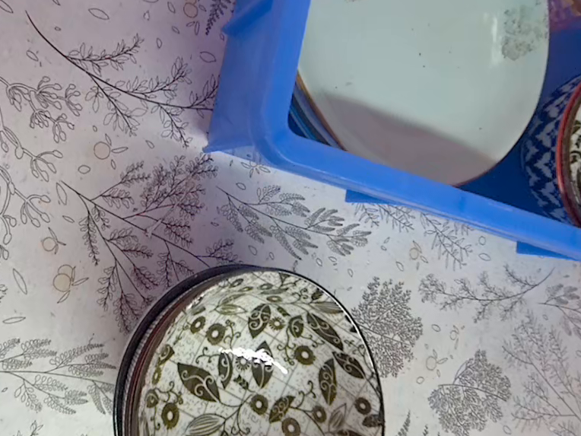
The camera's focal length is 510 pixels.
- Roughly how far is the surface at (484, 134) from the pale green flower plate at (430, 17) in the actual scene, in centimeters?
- About 8 cm.
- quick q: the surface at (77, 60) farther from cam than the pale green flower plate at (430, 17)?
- No.
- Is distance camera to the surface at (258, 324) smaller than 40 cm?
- Yes.
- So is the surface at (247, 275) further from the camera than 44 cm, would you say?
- No.
